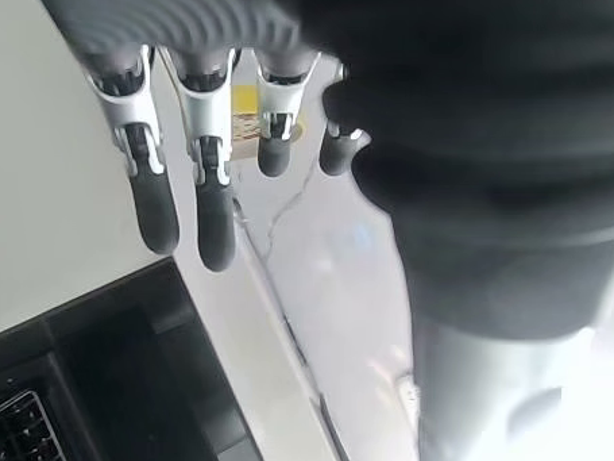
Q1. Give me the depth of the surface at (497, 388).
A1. Approximately 7.3 centimetres.

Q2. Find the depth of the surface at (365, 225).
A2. Depth: 82.3 centimetres.

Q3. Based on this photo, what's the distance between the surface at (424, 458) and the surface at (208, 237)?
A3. My estimate is 10.0 centimetres.

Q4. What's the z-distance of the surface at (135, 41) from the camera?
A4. It's roughly 8.2 centimetres from the lens.

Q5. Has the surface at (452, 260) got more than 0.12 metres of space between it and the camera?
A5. No.

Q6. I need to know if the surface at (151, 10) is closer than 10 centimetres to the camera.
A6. Yes.

